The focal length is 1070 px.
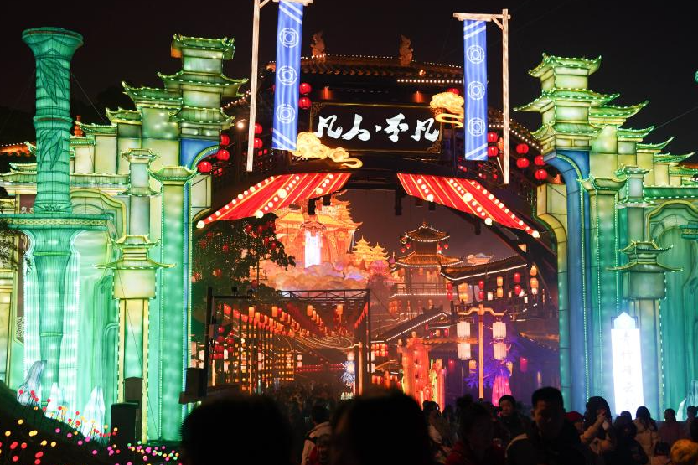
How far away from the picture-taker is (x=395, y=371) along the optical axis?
169 ft

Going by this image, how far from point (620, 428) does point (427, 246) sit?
139ft

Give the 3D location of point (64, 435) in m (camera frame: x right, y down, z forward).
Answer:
(-4.10, 2.93, 15.59)

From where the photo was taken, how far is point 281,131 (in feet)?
66.9

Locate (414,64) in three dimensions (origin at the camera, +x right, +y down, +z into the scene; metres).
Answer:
(1.45, -3.75, 23.83)

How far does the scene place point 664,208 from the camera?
22726 mm

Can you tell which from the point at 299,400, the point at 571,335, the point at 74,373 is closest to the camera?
the point at 74,373

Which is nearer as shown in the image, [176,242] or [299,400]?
[176,242]

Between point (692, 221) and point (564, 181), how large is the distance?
2.86 meters

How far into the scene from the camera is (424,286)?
77818 millimetres

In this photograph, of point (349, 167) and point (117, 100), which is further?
point (117, 100)

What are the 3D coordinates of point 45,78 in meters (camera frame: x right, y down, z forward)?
(-5.24, -2.67, 18.62)

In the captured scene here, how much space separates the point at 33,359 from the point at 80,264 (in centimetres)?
276

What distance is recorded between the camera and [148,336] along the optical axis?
20270 mm

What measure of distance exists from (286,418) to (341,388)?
196 ft

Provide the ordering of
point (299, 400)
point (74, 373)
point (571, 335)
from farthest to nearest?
point (299, 400)
point (571, 335)
point (74, 373)

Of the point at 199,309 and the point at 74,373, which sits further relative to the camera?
the point at 199,309

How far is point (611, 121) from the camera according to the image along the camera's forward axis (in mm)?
22485

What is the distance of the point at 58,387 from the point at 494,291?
999 inches

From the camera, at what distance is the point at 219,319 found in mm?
31558

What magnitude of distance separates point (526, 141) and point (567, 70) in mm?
1756

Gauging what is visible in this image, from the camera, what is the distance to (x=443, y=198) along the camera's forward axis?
70.7 feet

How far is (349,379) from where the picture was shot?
59440mm
